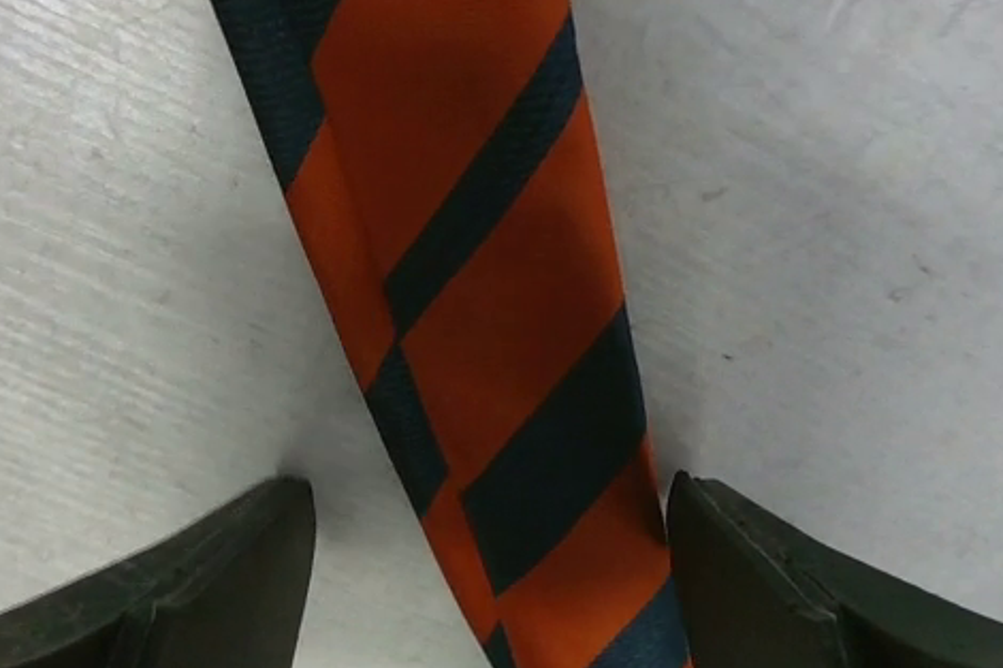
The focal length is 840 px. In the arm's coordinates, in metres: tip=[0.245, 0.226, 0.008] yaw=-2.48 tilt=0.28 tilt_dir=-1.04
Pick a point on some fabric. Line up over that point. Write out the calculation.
Fabric: at (393, 7)
Going straight down, the gripper lands at: (474, 482)
Gap right in the picture ≈ -0.009 m
Gap up in the picture ≈ 0.079 m
Picture right, in the arm's axes = (cos(yaw), sin(yaw)) = (cos(-2.48), sin(-2.48)) = (-0.789, -0.614)
Picture up, in the arm's axes = (-sin(yaw), cos(yaw)) = (0.614, -0.789)
Move = gap right × picture right + gap up × picture up = -0.009 × (-0.789, -0.614) + 0.079 × (0.614, -0.789) = (0.056, -0.057) m
New position = tip + move = (0.245, 0.226) + (0.056, -0.057) = (0.301, 0.169) m
Length of the move = √(0.056² + (-0.057)²) = 0.080 m
Lined up to begin with (within 0.02 m)? 0.080 ≥ 0.02, so no
